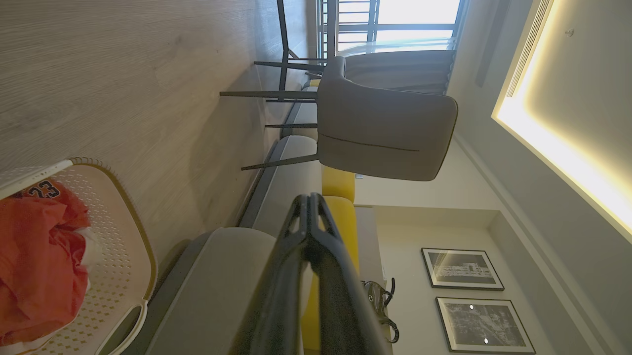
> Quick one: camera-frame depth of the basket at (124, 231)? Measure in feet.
1.4
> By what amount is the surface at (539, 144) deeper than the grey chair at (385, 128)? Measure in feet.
3.6
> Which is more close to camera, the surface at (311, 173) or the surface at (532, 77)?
surface at (311, 173)
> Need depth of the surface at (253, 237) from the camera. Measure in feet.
2.4
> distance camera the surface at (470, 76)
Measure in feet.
10.8
